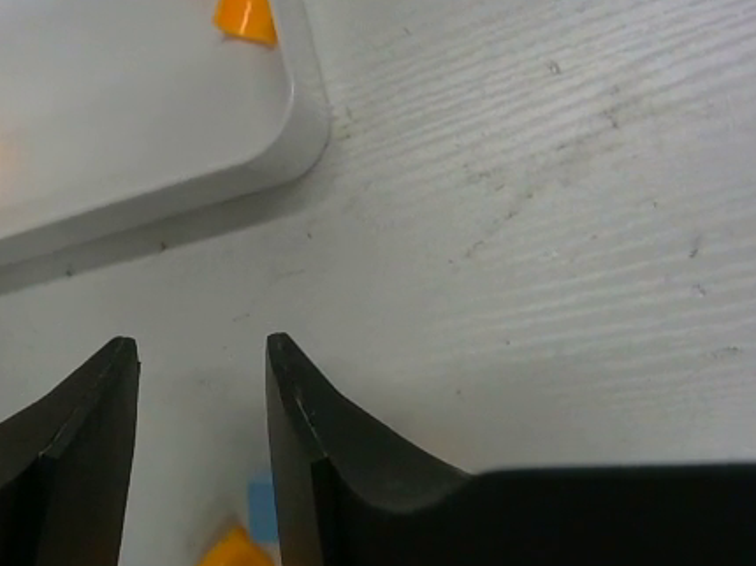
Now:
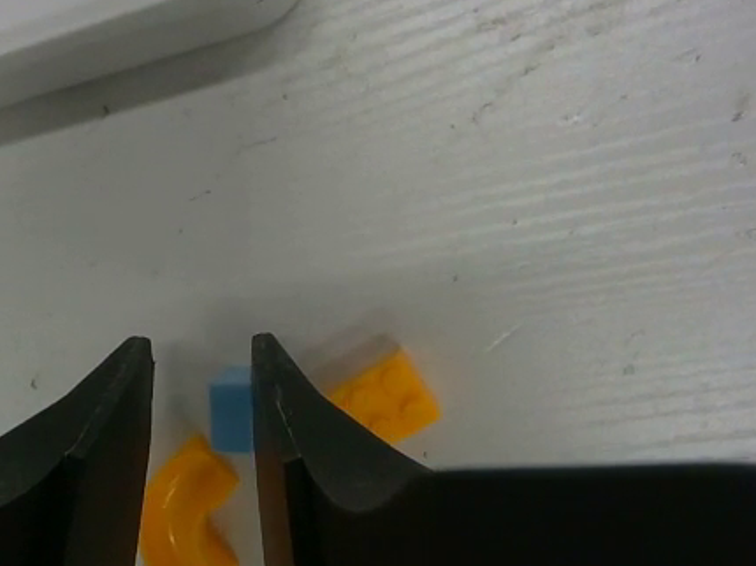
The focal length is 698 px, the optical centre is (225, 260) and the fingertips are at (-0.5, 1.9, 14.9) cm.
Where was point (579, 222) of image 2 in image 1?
[563, 343]
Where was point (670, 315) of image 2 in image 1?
[651, 426]
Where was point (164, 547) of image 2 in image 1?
out of view
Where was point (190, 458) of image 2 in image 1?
[232, 546]
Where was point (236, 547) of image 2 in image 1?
out of view
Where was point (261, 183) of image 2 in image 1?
[291, 308]
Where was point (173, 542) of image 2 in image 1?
out of view
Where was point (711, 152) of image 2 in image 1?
[673, 283]
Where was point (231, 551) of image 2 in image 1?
out of view
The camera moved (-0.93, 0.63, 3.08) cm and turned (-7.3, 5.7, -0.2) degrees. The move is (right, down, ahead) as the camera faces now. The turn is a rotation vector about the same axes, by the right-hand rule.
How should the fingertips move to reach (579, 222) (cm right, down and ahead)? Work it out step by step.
Same point in image 1: (563, 343)
Lens distortion: small
Without the rotation = (563, 343) rotated by (7.3, -5.7, 0.2) degrees = (479, 253)
Parallax in x = 479 - 579 = -100 px
Pixels from centre = 479 - 225 = 254 px
Depth = (focal length * move right - pixels from centre * move ahead) / parallax = (698 * (-0.93) - 254 * 3.08) / (-100) = (-649.14 - 782.32) / (-100) = -1431.46 / (-100) = 14.3 cm
Right of the camera = (x - centre x) * depth / focal length = (579 - 225) * 14.3 / 698 = 7.3 cm
Down from the camera = (y - centre y) * depth / focal length = (222 - 260) * 14.3 / 698 = -0.8 cm
From the fingertips = (right, down, depth) - fingertips = (7.3, -0.8, 14.3) - (-0.5, 1.9, 14.9) = (7.8, -2.7, -0.6) cm
Between the fingers? no
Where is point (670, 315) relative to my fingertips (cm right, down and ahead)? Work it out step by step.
Same point in image 1: (651, 426)
Lens distortion: small
Without the rotation = (651, 426) rotated by (7.3, -5.7, 0.2) degrees = (553, 329)
Parallax in x = 553 - 670 = -117 px
Pixels from centre = 553 - 225 = 328 px
Depth = (focal length * move right - pixels from centre * move ahead) / parallax = (698 * (-0.93) - 328 * 3.08) / (-117) = (-649.14 - 1010.24) / (-117) = -1659.38 / (-117) = 14.2 cm
Right of the camera = (x - centre x) * depth / focal length = (670 - 225) * 14.2 / 698 = 9.1 cm
Down from the camera = (y - centre y) * depth / focal length = (315 - 260) * 14.2 / 698 = 1.1 cm
From the fingertips = (right, down, depth) - fingertips = (9.1, 1.1, 14.2) - (-0.5, 1.9, 14.9) = (9.6, -0.8, -0.7) cm
Between the fingers? no
